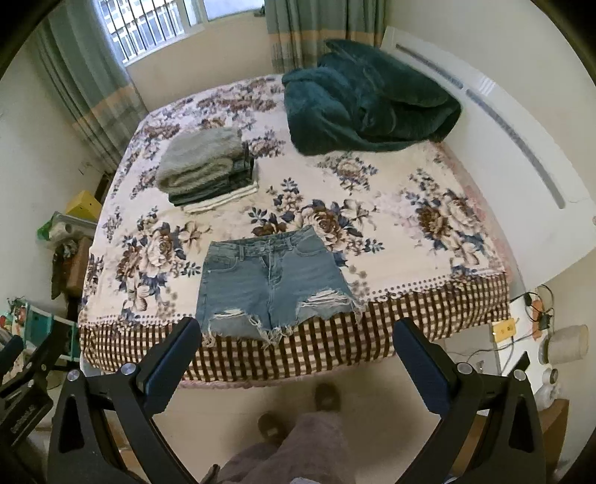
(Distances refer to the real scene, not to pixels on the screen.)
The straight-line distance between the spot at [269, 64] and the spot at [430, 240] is one hundred seventy-eight centimetres.
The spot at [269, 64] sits one hundred thirty-eight centimetres from the camera.
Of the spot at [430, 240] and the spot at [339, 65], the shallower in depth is the spot at [430, 240].
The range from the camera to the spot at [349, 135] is eighty-five centimetres.
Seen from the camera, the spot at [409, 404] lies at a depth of eighty-five centimetres.
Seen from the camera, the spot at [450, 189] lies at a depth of eighty-one centimetres.
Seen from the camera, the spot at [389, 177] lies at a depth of eighty-five centimetres.
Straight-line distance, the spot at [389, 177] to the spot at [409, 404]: one hundred eight centimetres.
